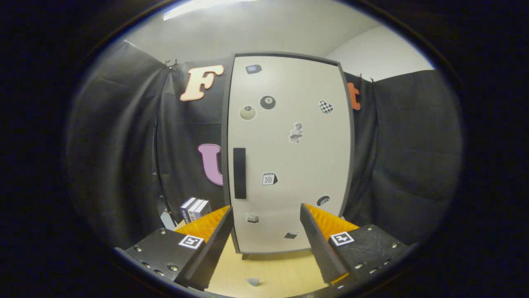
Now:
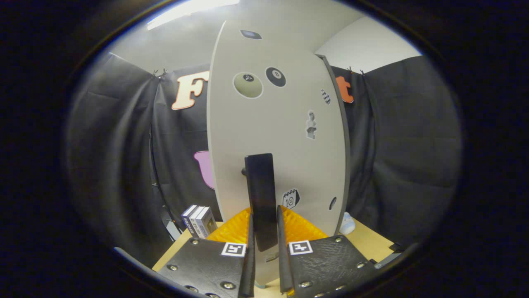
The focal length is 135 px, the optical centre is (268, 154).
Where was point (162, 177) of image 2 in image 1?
[163, 167]
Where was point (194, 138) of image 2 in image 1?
[200, 130]
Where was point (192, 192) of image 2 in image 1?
[192, 185]
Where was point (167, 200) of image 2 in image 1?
[166, 191]
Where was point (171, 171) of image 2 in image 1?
[175, 161]
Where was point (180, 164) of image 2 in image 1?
[184, 155]
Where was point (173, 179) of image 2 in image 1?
[176, 168]
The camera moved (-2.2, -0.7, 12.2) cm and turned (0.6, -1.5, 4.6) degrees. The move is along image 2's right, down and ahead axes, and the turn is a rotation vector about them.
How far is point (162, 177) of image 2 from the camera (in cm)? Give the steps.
In image 1: (163, 167)
Lens distortion: too large to triangulate
Estimated depth ~ 67.1 cm
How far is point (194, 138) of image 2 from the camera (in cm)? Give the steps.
In image 1: (200, 130)
Lens distortion: too large to triangulate
Estimated depth ~ 64.3 cm
